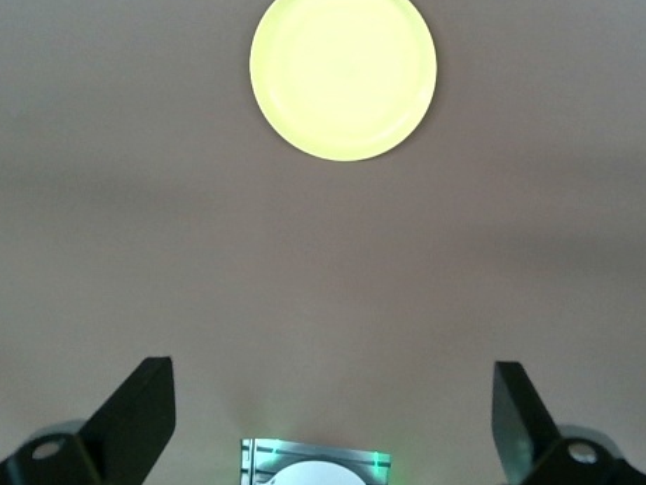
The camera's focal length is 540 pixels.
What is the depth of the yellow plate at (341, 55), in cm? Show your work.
Real size ~ 18.3 cm
Edges: (251, 66), (435, 66)
Size in the image = 435 - 251 = 184 px
Distance from the camera = focal length * real size / size in the image = 540 * 18.3 / 184 = 53.7 cm
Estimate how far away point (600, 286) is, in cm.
61.4
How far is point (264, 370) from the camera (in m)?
0.667
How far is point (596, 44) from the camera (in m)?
0.535
